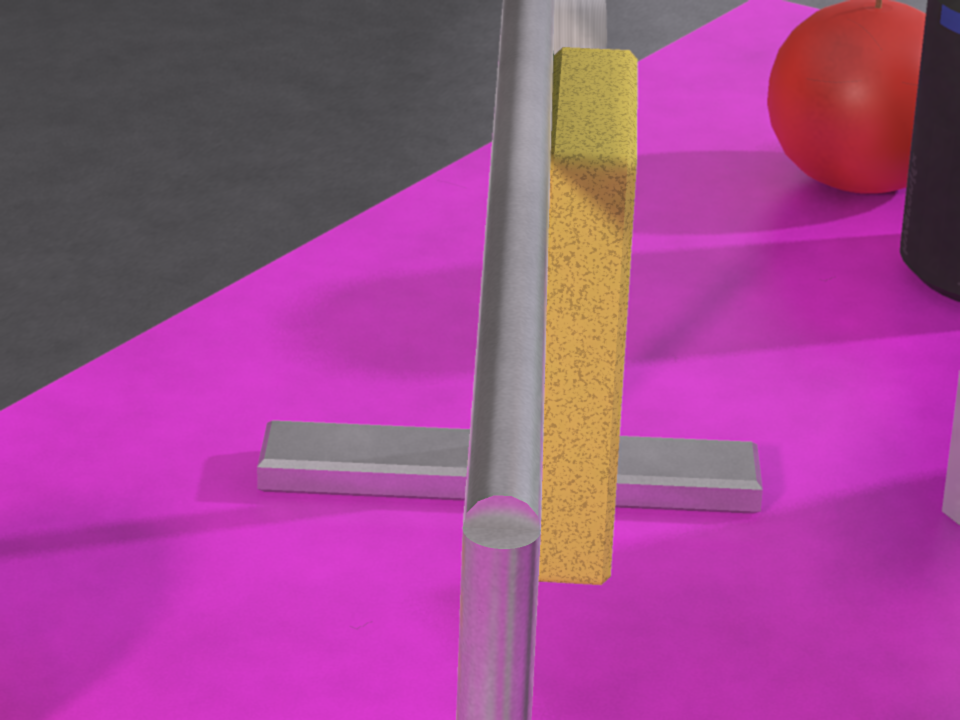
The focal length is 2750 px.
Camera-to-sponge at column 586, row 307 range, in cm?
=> 59.1 cm
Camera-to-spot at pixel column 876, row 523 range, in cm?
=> 87.0 cm
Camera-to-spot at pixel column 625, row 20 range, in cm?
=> 375.6 cm
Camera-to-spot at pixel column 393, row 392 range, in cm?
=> 94.0 cm
